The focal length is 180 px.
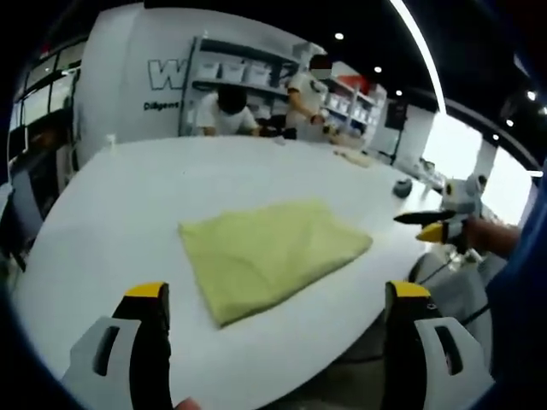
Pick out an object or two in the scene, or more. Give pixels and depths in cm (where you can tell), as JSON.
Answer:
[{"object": "yellow-green garment", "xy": [273, 254], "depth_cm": 31.3}, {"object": "white round table", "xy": [120, 213]}]

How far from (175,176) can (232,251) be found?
357mm

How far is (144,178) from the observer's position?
0.453m

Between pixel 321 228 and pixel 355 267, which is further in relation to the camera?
pixel 321 228

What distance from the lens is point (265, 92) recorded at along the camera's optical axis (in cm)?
259.6

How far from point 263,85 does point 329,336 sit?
2548mm

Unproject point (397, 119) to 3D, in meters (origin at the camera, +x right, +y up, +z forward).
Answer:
(1.410, 1.011, 1.619)

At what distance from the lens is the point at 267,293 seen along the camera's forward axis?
0.237 metres

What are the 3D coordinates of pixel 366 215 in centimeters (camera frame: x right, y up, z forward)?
(27.8, -3.3, 52.5)

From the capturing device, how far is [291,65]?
2328 mm

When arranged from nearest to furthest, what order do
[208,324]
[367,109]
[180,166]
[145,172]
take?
1. [208,324]
2. [145,172]
3. [180,166]
4. [367,109]

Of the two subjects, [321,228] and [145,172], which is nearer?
[321,228]

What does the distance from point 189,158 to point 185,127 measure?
5.119 feet

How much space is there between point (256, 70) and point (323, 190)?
213.7cm

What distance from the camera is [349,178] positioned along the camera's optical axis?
2.748ft

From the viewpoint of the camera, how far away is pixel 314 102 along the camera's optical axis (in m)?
1.499

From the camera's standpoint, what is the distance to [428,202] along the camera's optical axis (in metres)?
0.871

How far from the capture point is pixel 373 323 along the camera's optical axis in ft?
0.705
